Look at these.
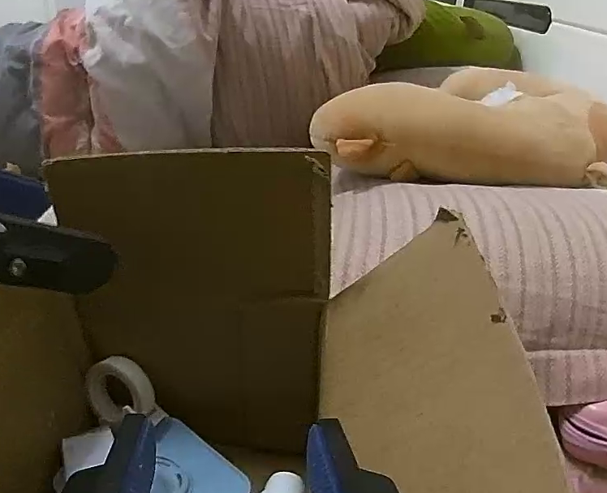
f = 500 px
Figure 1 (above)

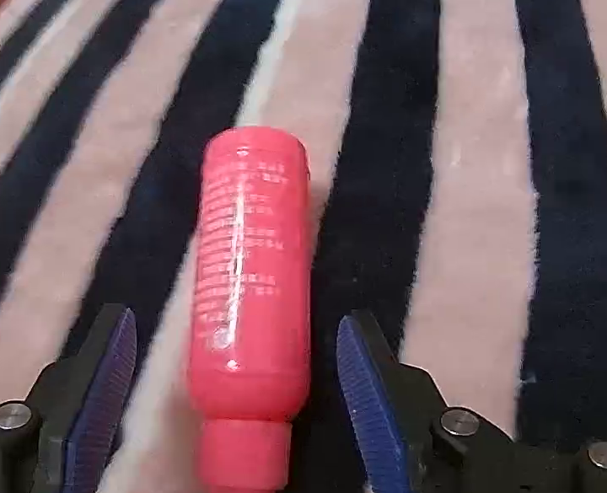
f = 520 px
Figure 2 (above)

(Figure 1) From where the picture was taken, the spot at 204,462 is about 22.7 centimetres away.
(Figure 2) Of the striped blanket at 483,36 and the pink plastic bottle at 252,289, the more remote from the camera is the striped blanket.
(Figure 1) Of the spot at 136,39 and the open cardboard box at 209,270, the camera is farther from the spot at 136,39.
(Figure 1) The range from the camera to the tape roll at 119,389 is 25.6 centimetres.
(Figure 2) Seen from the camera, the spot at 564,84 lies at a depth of 17.1 centimetres.
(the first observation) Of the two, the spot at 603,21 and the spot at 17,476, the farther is the spot at 603,21.
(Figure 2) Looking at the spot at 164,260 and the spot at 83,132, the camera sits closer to the spot at 164,260.
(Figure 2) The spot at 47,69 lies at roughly 22.6 centimetres from the camera.
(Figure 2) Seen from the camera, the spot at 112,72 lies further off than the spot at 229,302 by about 8.8 centimetres.
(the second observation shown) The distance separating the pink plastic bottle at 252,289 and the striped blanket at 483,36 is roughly 14.1 centimetres.
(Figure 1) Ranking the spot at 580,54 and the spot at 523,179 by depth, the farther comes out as the spot at 580,54.
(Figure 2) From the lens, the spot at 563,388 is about 12.7 centimetres away.
